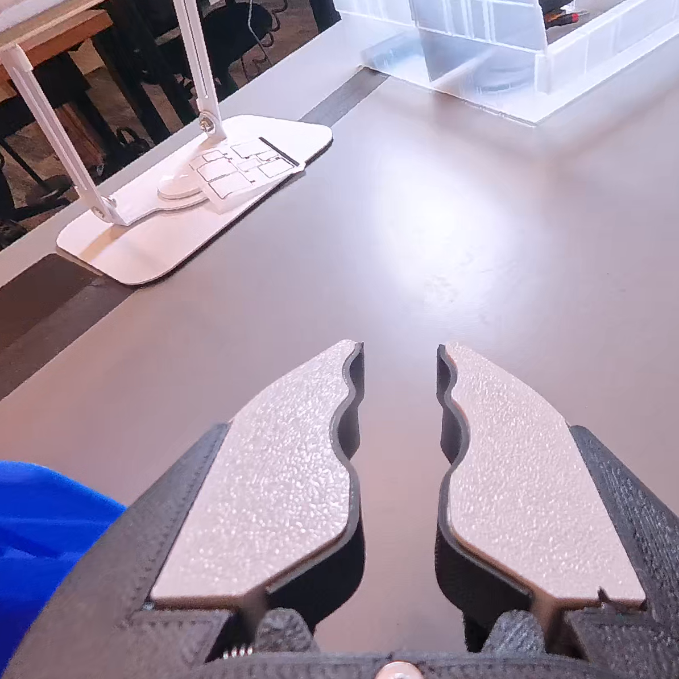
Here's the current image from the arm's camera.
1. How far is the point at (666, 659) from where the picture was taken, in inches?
Close to 1.9 inches.
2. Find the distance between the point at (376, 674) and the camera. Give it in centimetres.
Estimated at 4.8 centimetres.
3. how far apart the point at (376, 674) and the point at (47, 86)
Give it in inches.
Approximately 69.1 inches.
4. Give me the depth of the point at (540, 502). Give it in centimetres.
It's roughly 7.1 centimetres from the lens.
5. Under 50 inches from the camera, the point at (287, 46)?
nope
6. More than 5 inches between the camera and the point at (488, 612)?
nope
